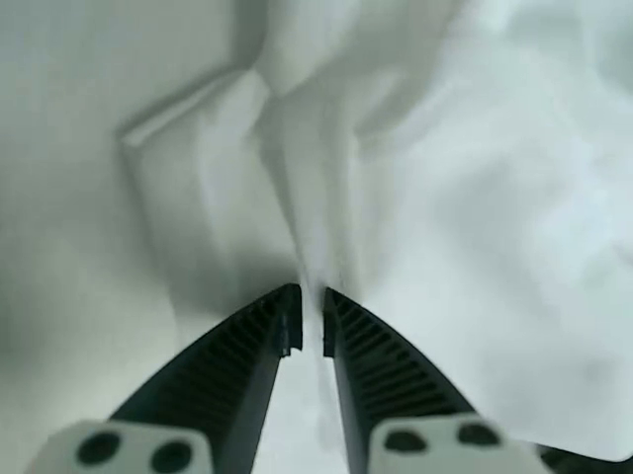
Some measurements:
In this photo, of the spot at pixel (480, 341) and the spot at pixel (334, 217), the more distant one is the spot at pixel (480, 341).
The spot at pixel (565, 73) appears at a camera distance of 12.2 cm.
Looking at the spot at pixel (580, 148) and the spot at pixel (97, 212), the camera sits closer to the spot at pixel (97, 212).
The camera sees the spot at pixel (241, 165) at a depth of 11.1 cm.
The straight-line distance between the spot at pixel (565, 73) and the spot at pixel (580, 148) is 2.2 cm.
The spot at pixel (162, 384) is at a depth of 8.9 cm.
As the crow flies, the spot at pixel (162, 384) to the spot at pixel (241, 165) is 5.3 cm.
